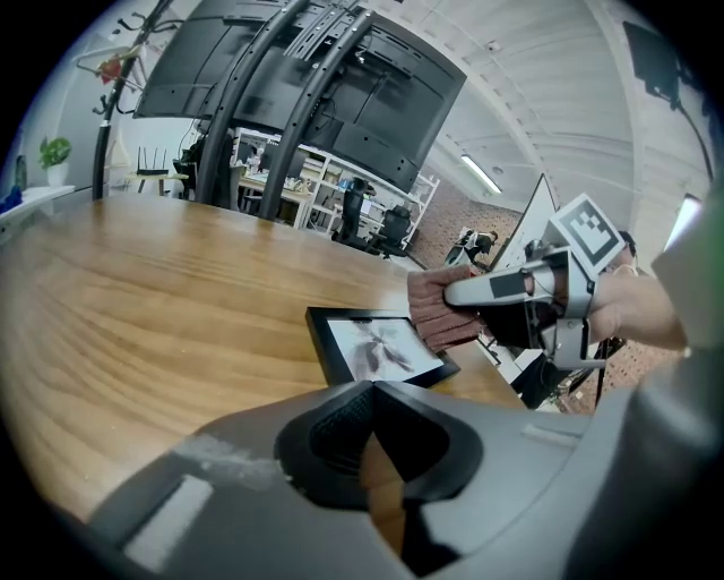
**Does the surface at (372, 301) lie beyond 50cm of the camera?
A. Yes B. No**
B. No

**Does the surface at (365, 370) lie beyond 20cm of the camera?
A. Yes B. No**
B. No

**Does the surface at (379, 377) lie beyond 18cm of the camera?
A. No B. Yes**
A. No

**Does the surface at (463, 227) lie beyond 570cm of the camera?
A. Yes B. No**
B. No

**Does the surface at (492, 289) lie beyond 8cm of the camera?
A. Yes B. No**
A. Yes

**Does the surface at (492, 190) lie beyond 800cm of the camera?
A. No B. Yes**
A. No

